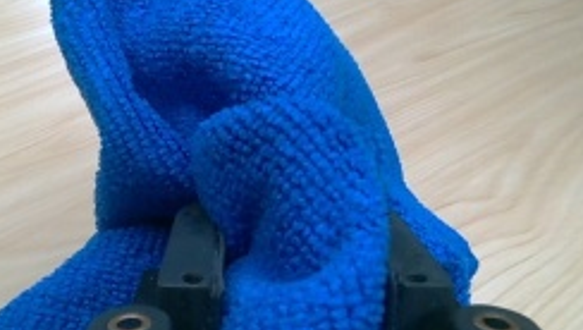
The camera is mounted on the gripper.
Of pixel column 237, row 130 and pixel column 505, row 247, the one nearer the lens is pixel column 237, row 130.
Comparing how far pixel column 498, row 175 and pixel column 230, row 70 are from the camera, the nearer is pixel column 230, row 70.
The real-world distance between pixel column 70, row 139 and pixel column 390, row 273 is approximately two hundred thirty-six millimetres.
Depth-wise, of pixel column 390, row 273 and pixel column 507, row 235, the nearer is pixel column 390, row 273.
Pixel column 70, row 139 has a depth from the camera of two hundred seventy-two millimetres.
